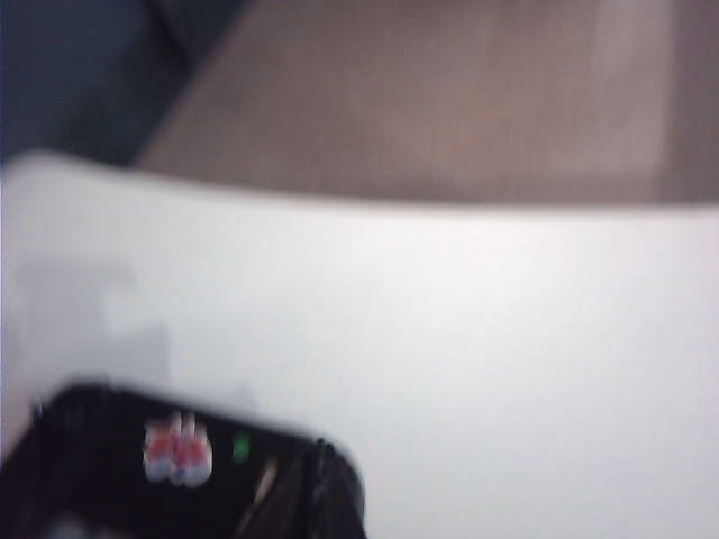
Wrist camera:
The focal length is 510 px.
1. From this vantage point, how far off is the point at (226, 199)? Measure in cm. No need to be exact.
around 44 centimetres
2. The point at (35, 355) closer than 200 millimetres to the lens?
nope
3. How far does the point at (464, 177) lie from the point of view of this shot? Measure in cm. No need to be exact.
around 133 centimetres
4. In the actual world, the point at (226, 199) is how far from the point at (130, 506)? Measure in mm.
around 248 millimetres
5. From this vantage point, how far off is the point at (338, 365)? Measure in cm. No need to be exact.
around 33 centimetres
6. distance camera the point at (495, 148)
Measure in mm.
around 1352 millimetres
